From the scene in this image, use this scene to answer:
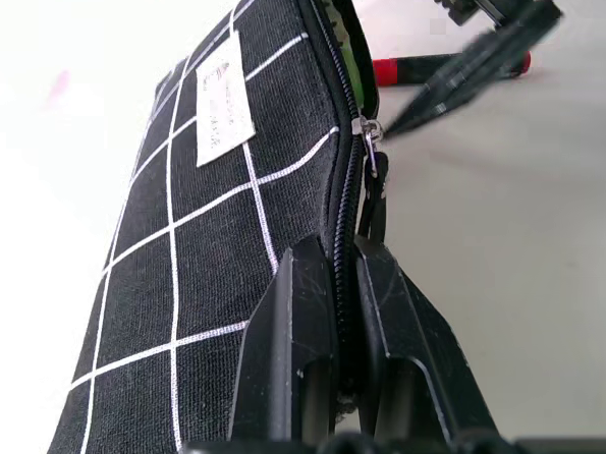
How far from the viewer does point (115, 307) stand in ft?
0.475

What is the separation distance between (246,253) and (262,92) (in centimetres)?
6.3

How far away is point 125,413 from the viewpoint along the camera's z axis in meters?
0.118

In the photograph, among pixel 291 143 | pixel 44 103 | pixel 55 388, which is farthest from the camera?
pixel 44 103

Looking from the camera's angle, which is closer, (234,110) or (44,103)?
(234,110)

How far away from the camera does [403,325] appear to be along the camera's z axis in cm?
6.4

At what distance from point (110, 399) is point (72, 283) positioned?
0.268ft

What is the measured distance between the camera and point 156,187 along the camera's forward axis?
169 mm

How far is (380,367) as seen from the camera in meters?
0.061

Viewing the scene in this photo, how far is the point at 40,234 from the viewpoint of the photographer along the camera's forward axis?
212 millimetres

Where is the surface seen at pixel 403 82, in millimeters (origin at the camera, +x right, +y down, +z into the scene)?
(73, -104, 290)

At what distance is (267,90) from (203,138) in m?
0.034

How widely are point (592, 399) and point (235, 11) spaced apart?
0.213 m

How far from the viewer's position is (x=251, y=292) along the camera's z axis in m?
0.110

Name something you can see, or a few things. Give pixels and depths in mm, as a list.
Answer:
- red marker (422,67): 285 mm
- grid pouch (208,250): 129 mm

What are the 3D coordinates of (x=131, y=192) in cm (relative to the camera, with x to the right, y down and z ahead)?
(-8.0, -1.6, 18.8)

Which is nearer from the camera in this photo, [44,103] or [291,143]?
[291,143]

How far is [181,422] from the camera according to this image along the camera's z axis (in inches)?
4.16
